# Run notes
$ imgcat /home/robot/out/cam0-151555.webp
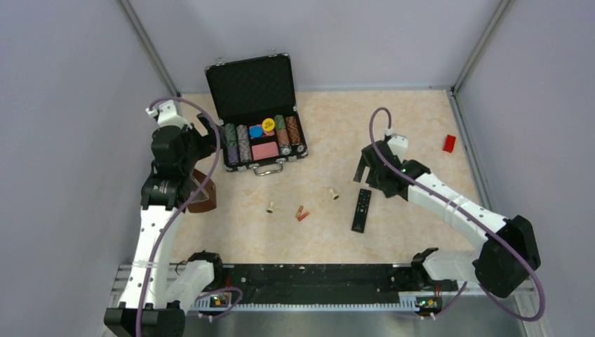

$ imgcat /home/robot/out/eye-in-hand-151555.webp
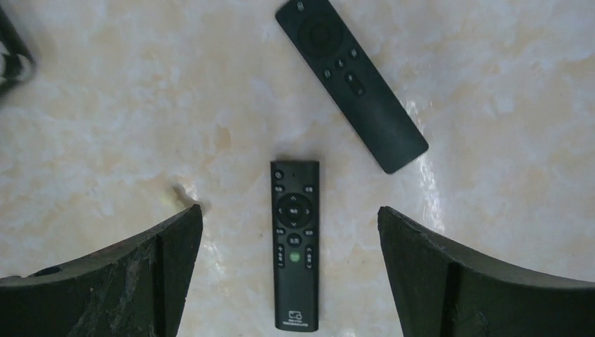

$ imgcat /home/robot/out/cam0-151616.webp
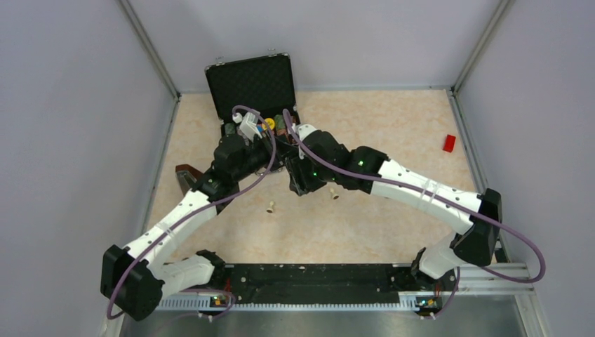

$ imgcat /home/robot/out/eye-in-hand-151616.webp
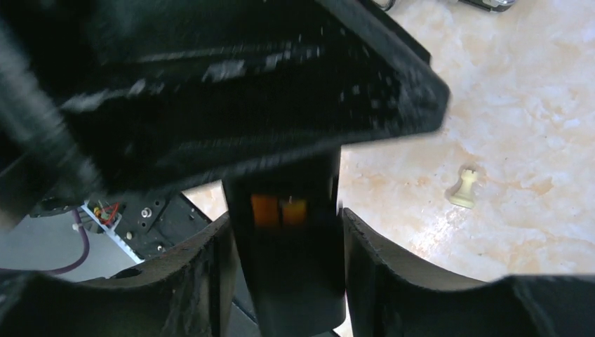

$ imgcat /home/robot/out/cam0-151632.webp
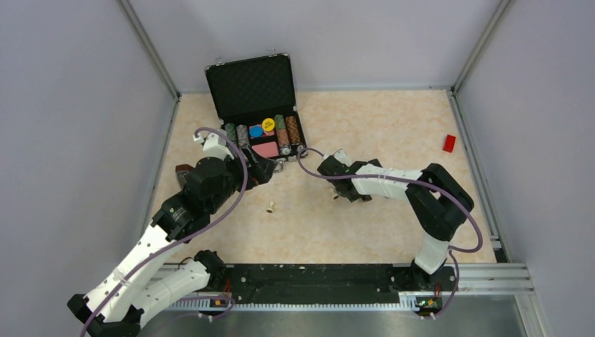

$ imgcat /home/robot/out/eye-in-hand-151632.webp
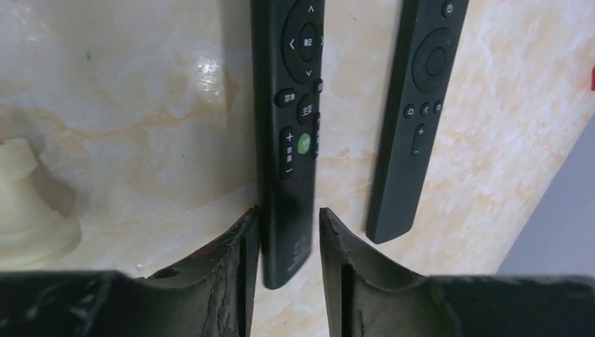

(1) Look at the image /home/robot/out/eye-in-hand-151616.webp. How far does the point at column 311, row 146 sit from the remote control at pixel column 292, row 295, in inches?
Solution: About 3 inches, straight-line.
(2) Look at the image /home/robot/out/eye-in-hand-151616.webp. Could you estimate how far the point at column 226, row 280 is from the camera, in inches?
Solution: Close to 5 inches.
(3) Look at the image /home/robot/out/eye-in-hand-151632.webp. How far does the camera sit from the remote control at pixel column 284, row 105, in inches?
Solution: Close to 5 inches.
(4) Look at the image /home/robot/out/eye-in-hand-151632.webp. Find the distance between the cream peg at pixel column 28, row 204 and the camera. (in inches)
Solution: Somewhere near 4 inches.
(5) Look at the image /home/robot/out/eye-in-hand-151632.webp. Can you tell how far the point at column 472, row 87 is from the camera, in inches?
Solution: The camera is 8 inches from the point at column 472, row 87.
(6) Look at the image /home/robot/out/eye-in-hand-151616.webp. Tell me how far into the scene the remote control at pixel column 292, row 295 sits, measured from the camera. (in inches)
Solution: Looks like 5 inches.
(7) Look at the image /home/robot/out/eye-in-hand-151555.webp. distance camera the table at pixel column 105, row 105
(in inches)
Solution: Around 10 inches.
